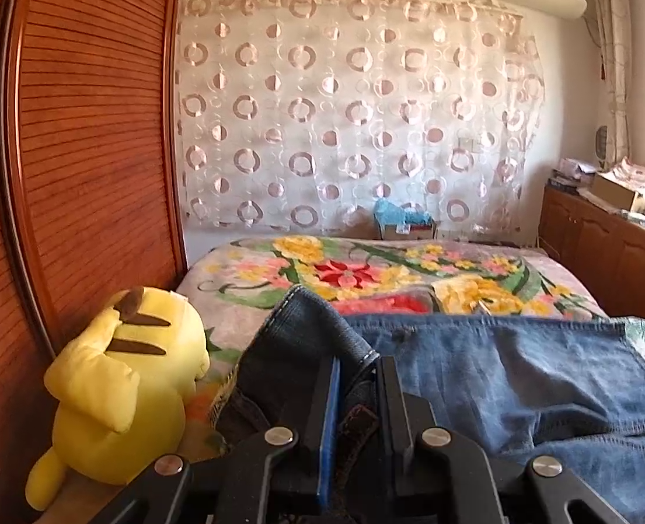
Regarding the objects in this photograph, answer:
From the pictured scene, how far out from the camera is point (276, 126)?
1.862 metres

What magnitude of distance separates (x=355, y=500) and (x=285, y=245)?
120.5 cm

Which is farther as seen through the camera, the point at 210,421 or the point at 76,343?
the point at 210,421

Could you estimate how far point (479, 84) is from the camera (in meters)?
1.726

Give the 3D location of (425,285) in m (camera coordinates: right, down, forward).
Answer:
(0.309, 0.070, 1.060)

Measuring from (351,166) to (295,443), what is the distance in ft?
6.436

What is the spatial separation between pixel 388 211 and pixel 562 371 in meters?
1.679

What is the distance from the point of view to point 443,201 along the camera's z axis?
199.2 centimetres

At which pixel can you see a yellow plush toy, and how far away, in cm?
[122,384], 39.6 cm

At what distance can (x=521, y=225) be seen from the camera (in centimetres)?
202.4

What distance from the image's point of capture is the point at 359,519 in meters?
0.105

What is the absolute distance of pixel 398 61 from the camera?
1.719 m

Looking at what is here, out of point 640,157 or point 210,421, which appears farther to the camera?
point 640,157

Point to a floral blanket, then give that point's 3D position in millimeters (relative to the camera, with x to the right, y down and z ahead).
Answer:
[368, 268], at (147, 20, 1170)

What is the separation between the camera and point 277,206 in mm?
2020

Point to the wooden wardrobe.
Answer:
[17, 238]

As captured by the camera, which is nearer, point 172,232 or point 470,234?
point 172,232

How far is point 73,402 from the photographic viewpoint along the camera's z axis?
36.1 cm

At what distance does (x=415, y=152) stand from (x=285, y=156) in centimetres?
72.2

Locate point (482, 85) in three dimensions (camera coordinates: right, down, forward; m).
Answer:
(0.875, -1.018, 1.727)
